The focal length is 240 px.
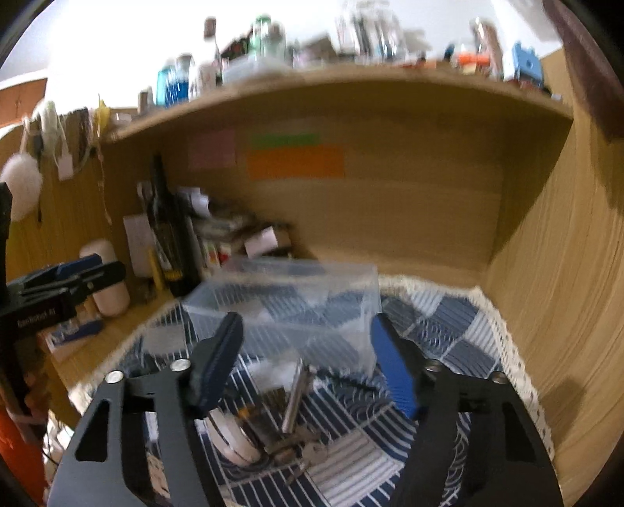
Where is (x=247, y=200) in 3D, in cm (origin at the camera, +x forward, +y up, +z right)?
(52.0, 13.1, -13.2)

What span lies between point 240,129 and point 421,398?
0.535 m

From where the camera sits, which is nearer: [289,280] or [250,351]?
[250,351]

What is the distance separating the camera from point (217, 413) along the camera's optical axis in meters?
0.194

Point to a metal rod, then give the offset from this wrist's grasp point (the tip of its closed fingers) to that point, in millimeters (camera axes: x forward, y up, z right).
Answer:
(296, 394), offset (114, -118, -11)

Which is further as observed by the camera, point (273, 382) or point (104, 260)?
point (104, 260)

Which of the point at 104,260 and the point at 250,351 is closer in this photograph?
the point at 250,351

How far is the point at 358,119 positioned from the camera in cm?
37.6

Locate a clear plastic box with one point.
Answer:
(289,308)

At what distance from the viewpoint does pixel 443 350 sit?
11.27 inches

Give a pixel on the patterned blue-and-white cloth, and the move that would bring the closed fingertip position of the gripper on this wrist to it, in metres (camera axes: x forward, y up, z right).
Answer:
(460, 351), offset (0.147, -0.097, 0.222)

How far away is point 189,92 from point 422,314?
51.6 cm

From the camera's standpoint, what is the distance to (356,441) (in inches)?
7.48

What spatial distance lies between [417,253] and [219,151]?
0.482m

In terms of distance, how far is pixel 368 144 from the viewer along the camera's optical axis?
39.2 cm

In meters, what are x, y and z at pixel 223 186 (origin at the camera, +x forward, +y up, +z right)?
(0.524, 0.169, -0.192)

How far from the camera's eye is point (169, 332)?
1.126ft

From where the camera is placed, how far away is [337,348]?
280 millimetres

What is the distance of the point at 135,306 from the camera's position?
41.8 centimetres

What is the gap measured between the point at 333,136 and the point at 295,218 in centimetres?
18.6
